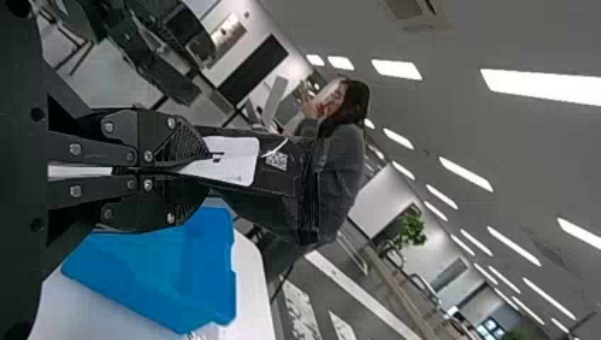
farther from camera (the spot at (343, 322) vs the spot at (529, 54)): The spot at (343, 322).
estimated 3D distance, the spot at (518, 177) to the spot at (520, 138): 0.87m.
the spot at (508, 203) depth estimate: 4.55m.
the spot at (377, 227) camera depth: 7.07m.
the spot at (520, 138) camera range: 3.22m.
